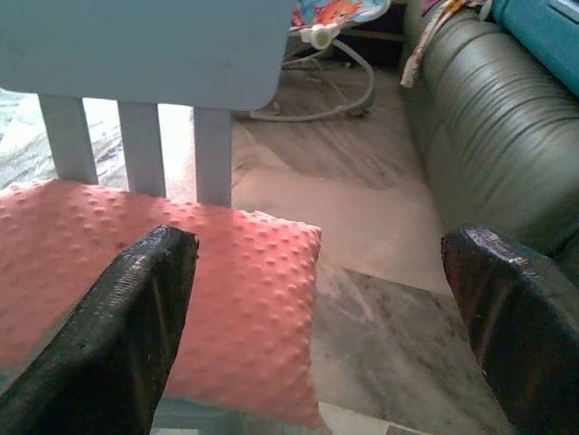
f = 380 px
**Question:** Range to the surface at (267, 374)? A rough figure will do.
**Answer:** About 0.37 m.

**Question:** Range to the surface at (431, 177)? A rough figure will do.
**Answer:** About 1.05 m.

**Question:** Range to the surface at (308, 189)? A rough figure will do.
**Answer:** About 1.11 m.

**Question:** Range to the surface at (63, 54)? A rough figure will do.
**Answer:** About 0.44 m.

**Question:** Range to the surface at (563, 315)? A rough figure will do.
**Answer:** About 0.06 m.

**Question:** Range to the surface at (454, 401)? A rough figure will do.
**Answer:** About 0.74 m.

